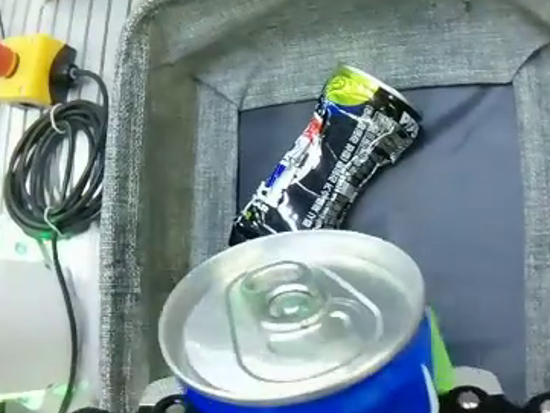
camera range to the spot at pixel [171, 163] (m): 0.31
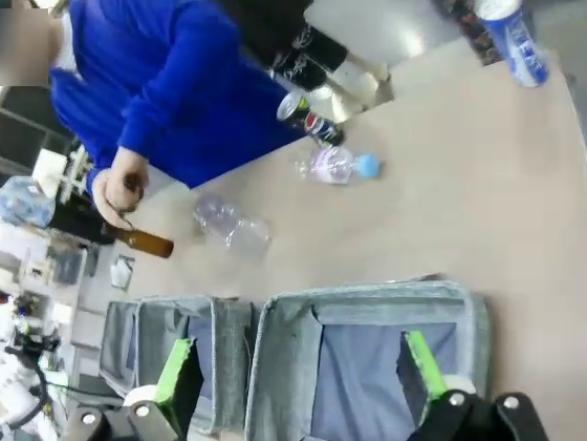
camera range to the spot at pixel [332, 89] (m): 1.93
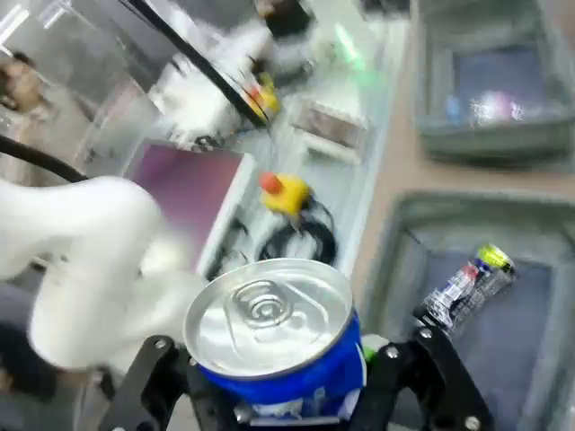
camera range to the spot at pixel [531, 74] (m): 0.36
